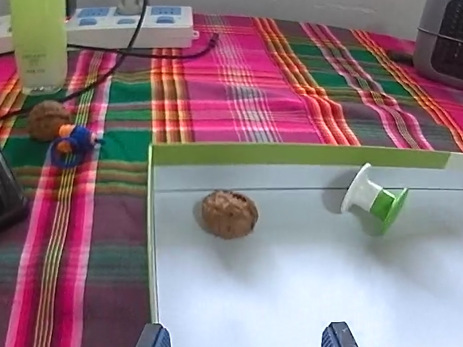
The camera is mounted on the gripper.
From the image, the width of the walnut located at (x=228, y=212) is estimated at 30 millimeters.
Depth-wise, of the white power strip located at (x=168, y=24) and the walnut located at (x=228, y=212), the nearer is the walnut.
